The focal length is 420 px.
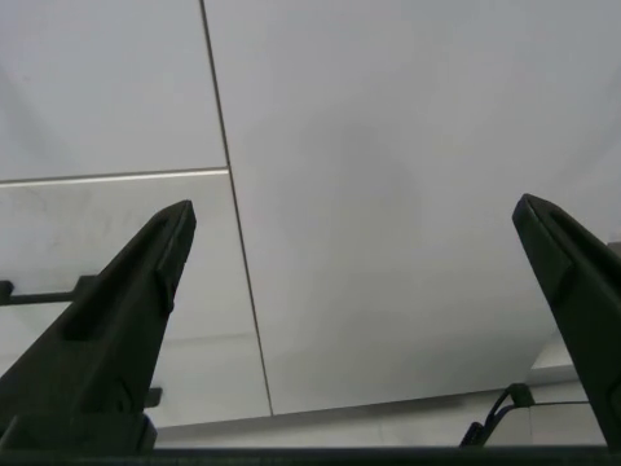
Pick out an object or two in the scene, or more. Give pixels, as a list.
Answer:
- thin black cable (493, 412)

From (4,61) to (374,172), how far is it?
265mm

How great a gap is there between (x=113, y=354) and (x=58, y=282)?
38.6cm

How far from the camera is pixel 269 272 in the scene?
418 millimetres

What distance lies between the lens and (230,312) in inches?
17.80

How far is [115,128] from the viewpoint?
1.030ft

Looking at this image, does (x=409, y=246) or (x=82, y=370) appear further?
(x=409, y=246)

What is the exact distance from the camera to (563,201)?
1.240ft

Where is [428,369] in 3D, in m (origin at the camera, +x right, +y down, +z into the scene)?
(0.160, 0.184, 0.560)

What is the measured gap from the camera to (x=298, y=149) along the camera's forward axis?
1.088 ft

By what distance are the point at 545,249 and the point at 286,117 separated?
0.236 metres

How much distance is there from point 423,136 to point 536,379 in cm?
61.7

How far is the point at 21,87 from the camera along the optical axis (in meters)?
0.292

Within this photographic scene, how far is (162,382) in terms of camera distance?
1.746 feet

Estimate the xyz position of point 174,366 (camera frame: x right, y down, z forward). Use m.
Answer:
(-0.162, 0.161, 0.512)

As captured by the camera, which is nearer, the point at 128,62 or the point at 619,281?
the point at 619,281

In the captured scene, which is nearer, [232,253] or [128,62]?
[128,62]

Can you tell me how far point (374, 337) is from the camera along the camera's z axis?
49.6 centimetres
